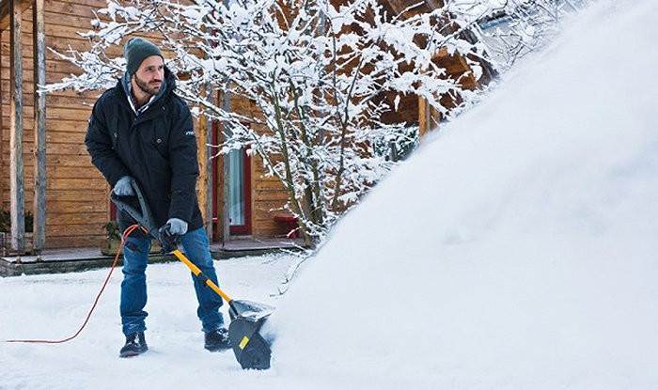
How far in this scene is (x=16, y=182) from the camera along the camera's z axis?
24.8 feet

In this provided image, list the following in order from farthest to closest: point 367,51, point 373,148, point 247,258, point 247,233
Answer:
point 247,233 → point 247,258 → point 373,148 → point 367,51

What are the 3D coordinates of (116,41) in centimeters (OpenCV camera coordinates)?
(-185, -133, 572)

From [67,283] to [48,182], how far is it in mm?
2972

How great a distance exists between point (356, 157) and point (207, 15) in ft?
5.28

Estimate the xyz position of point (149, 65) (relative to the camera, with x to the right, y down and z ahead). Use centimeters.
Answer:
(-96, -70, 354)

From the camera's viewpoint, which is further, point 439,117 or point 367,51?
point 439,117

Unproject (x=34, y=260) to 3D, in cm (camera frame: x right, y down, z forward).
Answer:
(-338, 75, 754)

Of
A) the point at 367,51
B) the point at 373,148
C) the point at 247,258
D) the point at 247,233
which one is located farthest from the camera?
the point at 247,233

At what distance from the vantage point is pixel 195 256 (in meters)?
3.75

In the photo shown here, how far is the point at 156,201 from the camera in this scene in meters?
3.68

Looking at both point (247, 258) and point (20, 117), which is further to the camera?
point (247, 258)

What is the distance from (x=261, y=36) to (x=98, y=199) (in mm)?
5472

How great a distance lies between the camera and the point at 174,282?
662 cm

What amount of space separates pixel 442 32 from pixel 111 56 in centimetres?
496

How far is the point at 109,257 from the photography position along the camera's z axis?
26.5 ft

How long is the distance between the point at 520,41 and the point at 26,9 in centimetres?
625

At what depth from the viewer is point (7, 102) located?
9086 millimetres

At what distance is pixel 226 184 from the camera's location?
958cm

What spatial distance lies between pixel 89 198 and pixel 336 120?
487cm

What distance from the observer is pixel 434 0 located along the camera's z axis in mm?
7090

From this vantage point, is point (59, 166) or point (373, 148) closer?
point (373, 148)

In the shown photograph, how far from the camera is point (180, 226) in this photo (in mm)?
3475
